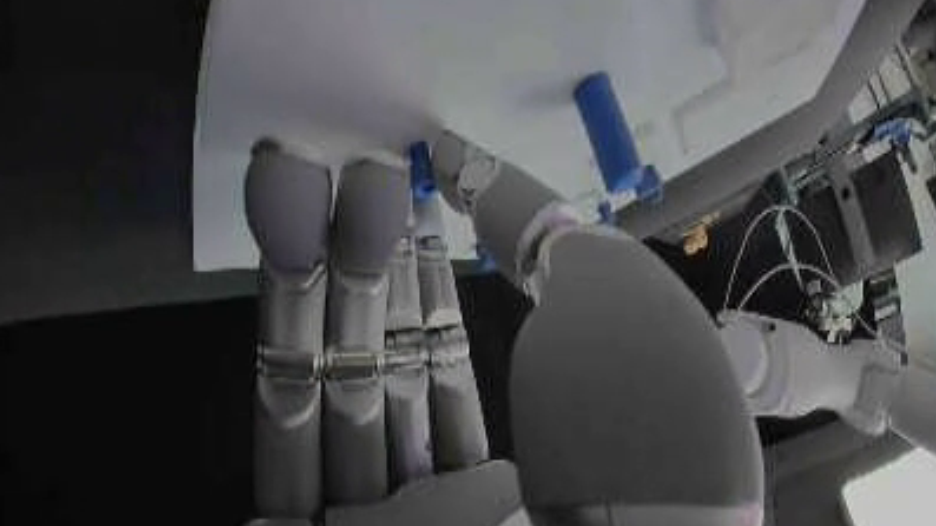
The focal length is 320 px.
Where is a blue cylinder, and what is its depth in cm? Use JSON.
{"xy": [607, 128], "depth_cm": 10.7}
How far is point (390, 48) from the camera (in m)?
0.08
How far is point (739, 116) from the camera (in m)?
0.20
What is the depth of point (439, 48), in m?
0.09
